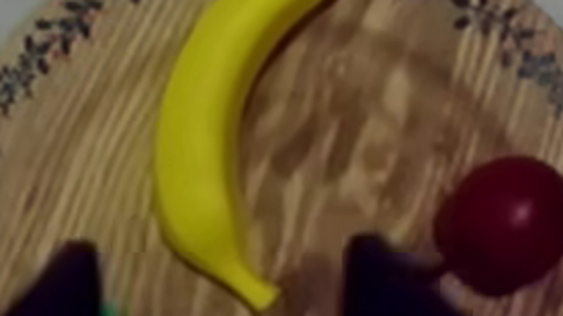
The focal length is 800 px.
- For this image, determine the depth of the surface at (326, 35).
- Close to 0.357 m.
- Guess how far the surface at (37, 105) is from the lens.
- Around 0.352 m.
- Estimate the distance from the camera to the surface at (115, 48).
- About 0.358 m from the camera.
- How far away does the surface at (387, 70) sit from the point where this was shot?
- Close to 0.351 m.
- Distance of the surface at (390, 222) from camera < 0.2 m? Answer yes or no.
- No
